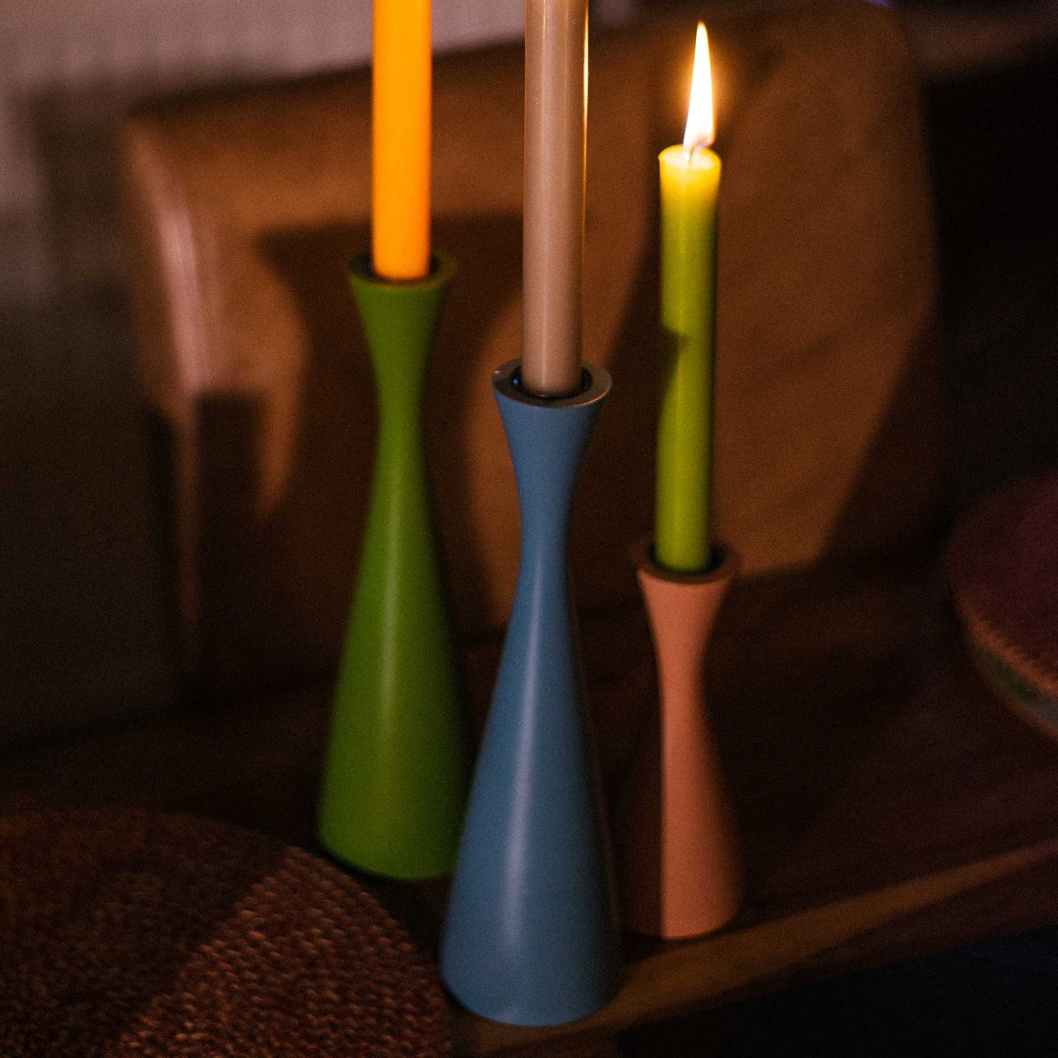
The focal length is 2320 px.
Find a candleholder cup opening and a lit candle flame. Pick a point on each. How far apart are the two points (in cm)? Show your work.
Candleholder cup opening: pixel (526, 396), depth ≈ 73.3 cm
Lit candle flame: pixel (701, 98), depth ≈ 75.3 cm
Difference across the image ≈ 11.3 cm
Depth difference = 75.3 − 73.3 = 2.0 cm
Distance = √(difference across the image² + depth difference²) = √(11.3² + 2.0²) = 11.5 cm
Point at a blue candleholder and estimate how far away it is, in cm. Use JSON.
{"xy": [536, 763], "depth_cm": 77.8}
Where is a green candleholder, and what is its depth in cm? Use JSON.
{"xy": [399, 622], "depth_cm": 84.2}
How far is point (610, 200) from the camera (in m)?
1.003
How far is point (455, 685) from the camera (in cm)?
85.8
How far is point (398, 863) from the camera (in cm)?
86.4
